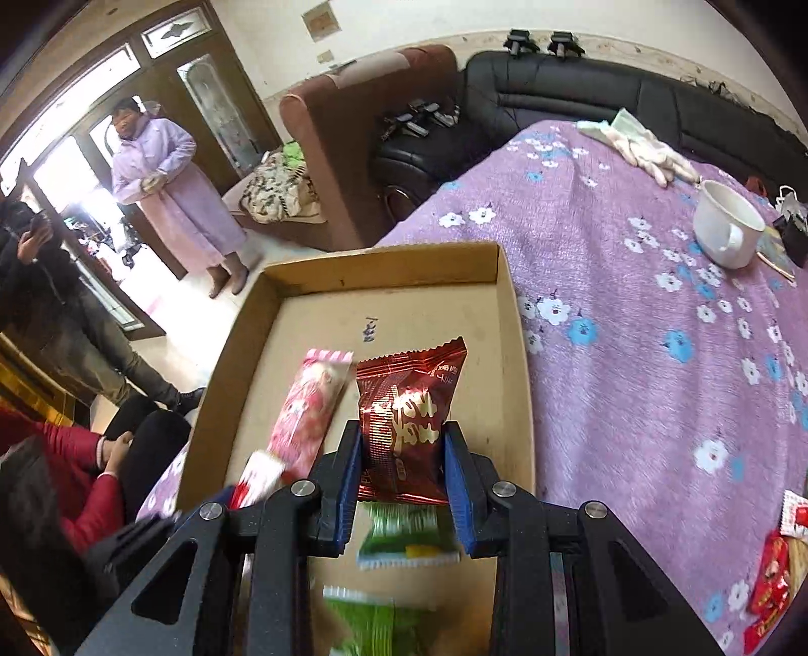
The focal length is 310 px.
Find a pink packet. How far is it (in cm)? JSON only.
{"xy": [301, 427], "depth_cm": 17.9}
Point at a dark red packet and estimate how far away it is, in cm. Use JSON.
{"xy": [405, 390], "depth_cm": 11.3}
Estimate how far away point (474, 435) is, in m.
0.172
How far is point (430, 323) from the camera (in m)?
0.223
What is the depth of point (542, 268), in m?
0.227
